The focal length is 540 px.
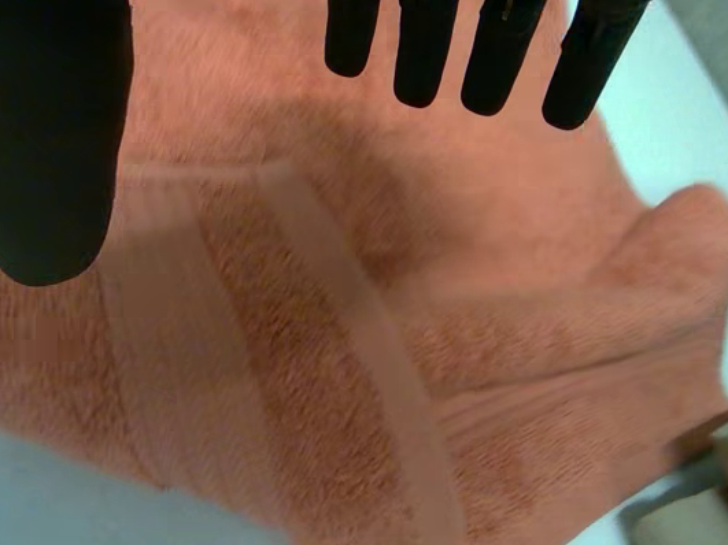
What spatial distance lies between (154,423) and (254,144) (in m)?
0.107

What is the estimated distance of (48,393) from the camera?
138mm

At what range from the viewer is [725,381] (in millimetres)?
321

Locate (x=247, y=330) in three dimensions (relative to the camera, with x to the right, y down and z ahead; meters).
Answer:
(-0.038, 0.019, 0.174)

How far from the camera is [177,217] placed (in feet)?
0.573

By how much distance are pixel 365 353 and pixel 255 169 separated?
0.079 metres

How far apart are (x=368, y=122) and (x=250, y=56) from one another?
0.190 ft

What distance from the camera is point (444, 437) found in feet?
0.656

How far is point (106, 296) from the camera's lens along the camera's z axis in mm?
154

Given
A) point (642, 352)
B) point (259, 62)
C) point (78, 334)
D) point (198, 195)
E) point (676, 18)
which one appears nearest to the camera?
point (78, 334)

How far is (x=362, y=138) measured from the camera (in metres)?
0.233

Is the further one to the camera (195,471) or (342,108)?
(342,108)

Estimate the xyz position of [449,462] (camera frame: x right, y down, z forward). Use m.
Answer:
(0.030, 0.068, 0.197)

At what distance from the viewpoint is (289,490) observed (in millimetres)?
162

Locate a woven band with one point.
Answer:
[357, 333]

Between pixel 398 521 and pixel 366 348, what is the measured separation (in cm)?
5.7

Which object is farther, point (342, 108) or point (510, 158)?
point (510, 158)

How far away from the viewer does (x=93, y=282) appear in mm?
153
